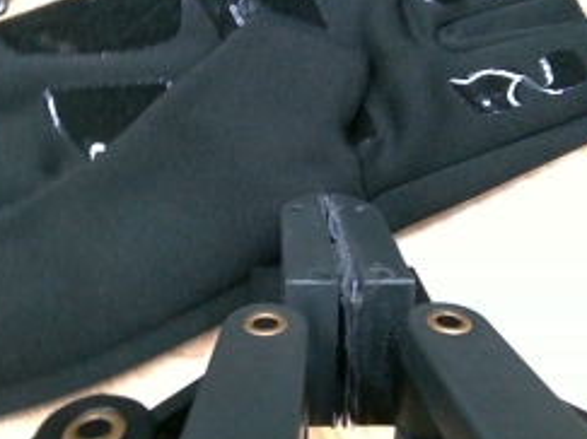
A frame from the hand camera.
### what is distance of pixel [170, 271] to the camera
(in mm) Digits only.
120

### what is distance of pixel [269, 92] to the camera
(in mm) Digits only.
155

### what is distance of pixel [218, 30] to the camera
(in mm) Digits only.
168

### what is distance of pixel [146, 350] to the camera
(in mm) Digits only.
119

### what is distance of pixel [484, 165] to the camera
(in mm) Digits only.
155

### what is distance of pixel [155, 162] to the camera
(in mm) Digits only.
134

